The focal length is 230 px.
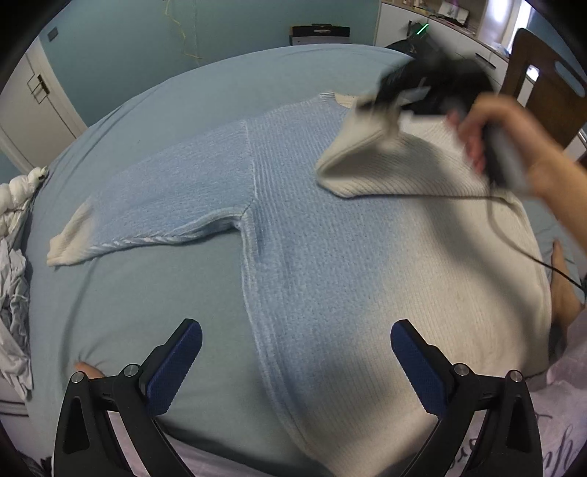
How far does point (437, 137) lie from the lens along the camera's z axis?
0.420 meters

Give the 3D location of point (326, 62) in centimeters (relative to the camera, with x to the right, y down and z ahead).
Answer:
(10.2, -67.0, 58.2)

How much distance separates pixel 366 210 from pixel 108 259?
1.585 feet

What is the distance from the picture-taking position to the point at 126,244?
32.4 centimetres

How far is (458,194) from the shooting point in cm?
35.6

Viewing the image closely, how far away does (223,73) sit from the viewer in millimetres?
561

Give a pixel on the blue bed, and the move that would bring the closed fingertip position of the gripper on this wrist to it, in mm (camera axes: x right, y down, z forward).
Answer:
[146,293], offset (-245, 32, 172)

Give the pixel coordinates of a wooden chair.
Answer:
(542,91)

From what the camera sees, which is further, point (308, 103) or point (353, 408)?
point (308, 103)

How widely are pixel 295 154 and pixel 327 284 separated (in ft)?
0.800

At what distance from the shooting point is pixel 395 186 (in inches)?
13.82

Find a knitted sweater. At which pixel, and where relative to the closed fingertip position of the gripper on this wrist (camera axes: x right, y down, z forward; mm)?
[330, 250], offset (47, -38, 192)

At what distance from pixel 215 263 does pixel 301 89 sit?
0.505m

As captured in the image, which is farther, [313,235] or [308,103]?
[308,103]

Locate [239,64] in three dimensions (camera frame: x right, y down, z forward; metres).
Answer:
(-0.212, -0.683, 0.586)

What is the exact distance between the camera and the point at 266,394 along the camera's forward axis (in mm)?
254

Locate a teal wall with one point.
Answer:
(183, 33)

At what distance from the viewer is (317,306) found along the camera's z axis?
11.59 inches

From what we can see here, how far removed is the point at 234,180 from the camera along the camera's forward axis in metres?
0.361

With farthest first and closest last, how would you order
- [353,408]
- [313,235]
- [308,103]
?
[308,103], [313,235], [353,408]

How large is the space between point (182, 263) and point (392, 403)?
372 millimetres
